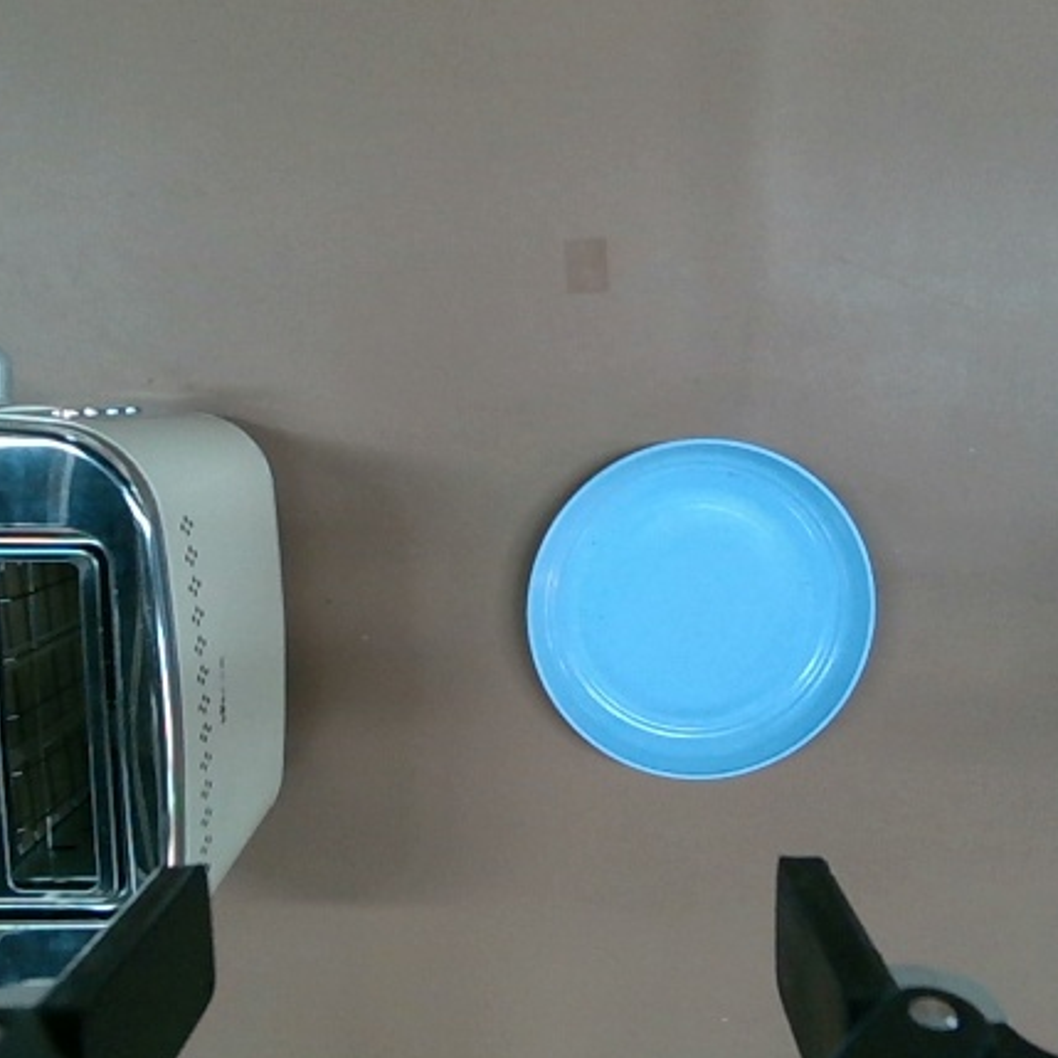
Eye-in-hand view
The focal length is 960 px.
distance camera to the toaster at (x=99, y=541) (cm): 37.2
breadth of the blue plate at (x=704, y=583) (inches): 7.8
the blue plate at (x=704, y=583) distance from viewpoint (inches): 22.0
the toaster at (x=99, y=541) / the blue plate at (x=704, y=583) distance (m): 0.324
